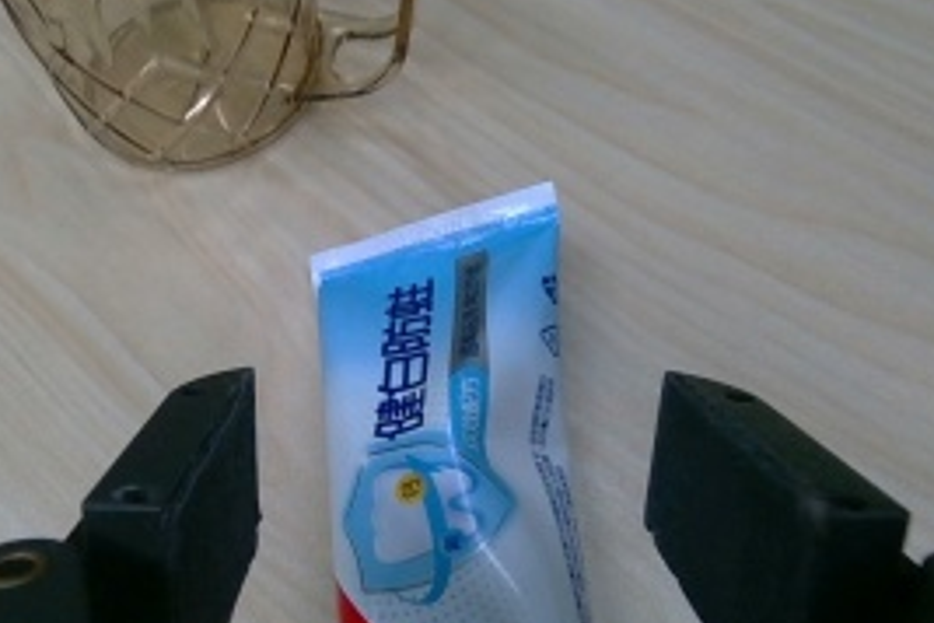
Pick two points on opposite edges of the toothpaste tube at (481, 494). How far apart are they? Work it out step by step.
Actual size ≈ 4.2 cm
Edges: (335, 509), (565, 486)
Apparent size = √((565 - 335)² + (509 - 486)²) = 231 px
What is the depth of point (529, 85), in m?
0.208
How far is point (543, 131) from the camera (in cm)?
20.1
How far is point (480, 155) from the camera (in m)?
0.199
